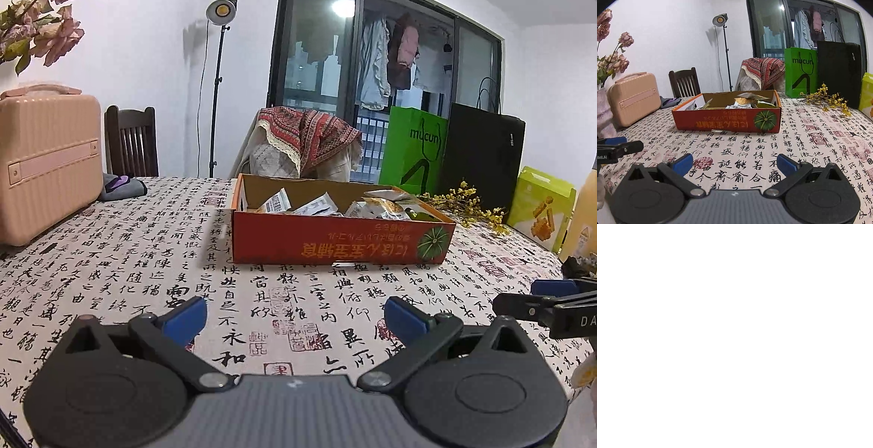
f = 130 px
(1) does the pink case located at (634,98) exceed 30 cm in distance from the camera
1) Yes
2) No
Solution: 1) Yes
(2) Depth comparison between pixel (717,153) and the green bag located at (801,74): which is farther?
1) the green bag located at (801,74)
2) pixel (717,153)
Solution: 1) the green bag located at (801,74)
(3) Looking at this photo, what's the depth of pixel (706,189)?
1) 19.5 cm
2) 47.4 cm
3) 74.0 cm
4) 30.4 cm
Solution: 1) 19.5 cm
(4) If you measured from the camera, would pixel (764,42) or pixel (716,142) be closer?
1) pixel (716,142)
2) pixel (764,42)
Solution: 1) pixel (716,142)
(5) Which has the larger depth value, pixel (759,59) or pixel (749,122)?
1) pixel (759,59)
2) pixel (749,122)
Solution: 1) pixel (759,59)
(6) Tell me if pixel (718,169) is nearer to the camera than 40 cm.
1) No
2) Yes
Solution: 2) Yes
